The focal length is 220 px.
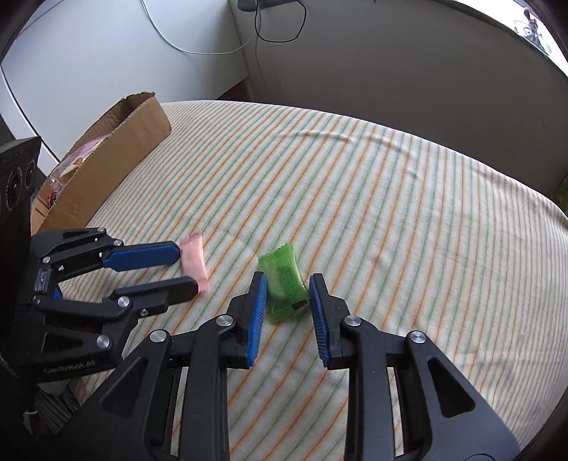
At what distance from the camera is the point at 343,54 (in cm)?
42.1

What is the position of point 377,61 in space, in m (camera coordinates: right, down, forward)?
(0.229, -0.402, 0.392)

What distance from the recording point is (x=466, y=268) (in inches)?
4.32

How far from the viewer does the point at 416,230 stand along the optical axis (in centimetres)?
13.2

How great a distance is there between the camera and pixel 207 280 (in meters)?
0.14

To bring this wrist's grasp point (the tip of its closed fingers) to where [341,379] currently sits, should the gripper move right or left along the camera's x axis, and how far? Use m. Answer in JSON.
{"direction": "right", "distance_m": 0.030}

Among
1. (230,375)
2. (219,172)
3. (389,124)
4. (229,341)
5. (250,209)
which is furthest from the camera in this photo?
(389,124)

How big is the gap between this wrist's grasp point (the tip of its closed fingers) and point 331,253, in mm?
34

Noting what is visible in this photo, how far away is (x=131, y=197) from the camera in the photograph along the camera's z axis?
19.9 centimetres

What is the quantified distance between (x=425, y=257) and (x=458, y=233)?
38 mm

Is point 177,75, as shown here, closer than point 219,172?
No

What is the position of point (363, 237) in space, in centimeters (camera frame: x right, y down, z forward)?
(5.1, 0.9, 13.7)

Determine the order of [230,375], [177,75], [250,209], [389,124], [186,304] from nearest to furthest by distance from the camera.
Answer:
[230,375]
[186,304]
[250,209]
[177,75]
[389,124]

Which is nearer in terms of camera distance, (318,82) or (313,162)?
(313,162)

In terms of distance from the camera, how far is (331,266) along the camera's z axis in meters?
0.13

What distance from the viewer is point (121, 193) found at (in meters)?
0.21

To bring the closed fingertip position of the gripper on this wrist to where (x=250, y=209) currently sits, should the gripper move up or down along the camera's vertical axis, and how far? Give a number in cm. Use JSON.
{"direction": "up", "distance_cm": 4.7}

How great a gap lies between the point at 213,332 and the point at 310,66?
651mm

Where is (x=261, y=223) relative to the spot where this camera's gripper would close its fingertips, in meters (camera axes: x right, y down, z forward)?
(-0.018, -0.037, 0.026)

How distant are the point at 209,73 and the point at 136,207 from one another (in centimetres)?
52.3

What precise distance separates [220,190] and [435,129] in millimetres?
581

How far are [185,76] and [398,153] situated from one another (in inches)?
22.02

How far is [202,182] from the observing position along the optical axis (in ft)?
0.61

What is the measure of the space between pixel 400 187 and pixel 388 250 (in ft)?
0.18

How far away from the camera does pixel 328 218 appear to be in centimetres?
14.8

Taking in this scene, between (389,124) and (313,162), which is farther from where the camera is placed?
(389,124)

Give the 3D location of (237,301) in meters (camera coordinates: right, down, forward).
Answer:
(-0.022, 0.036, 0.095)
